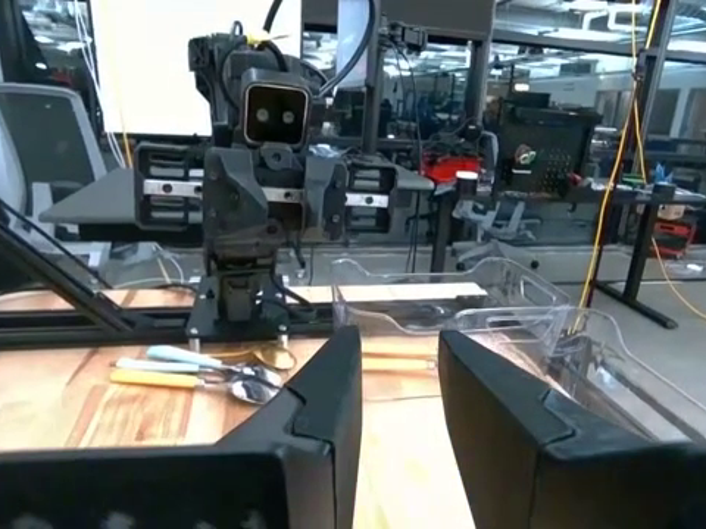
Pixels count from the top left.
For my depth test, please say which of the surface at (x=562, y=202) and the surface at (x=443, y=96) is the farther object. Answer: The farther one is the surface at (x=443, y=96).
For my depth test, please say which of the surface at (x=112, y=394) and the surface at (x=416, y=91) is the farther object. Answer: The farther one is the surface at (x=416, y=91).
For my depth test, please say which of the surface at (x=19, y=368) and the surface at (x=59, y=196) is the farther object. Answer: The farther one is the surface at (x=59, y=196).
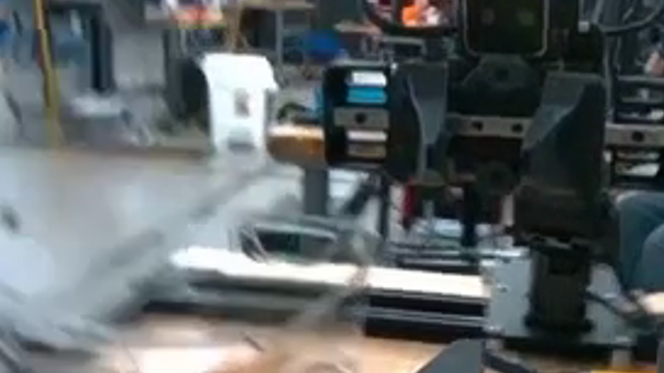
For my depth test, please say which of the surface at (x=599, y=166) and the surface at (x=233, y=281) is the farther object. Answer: The farther one is the surface at (x=233, y=281).
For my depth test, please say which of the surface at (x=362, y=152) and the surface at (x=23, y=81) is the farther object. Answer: The farther one is the surface at (x=23, y=81).
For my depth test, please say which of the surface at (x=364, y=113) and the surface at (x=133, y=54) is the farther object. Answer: The farther one is the surface at (x=133, y=54).
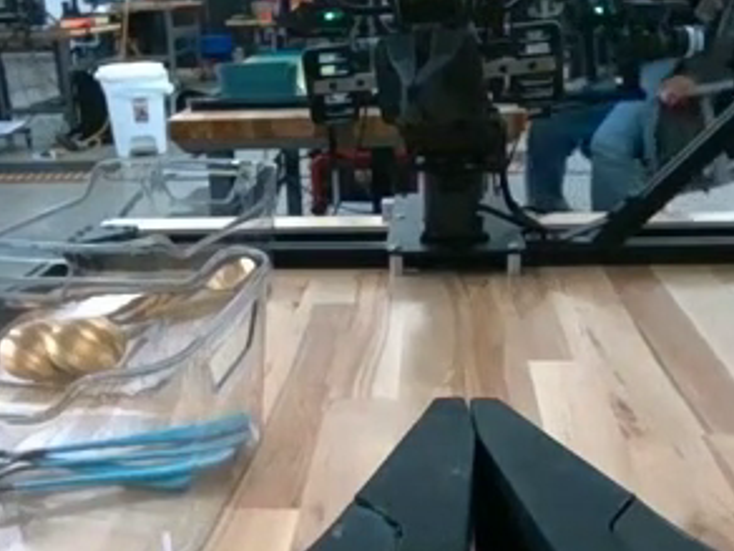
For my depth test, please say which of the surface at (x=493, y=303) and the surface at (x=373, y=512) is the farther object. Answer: The farther one is the surface at (x=493, y=303).
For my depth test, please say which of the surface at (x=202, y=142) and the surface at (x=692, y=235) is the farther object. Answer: The farther one is the surface at (x=202, y=142).
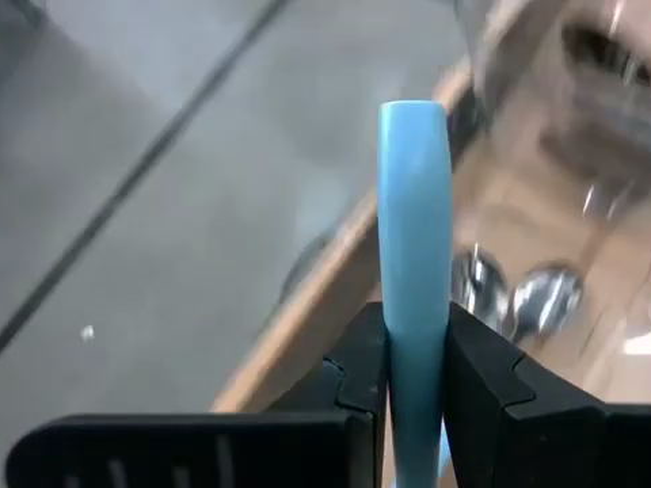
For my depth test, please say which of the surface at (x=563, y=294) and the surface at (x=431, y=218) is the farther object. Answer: The farther one is the surface at (x=563, y=294).
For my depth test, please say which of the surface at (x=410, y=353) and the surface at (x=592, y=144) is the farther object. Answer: The farther one is the surface at (x=592, y=144).
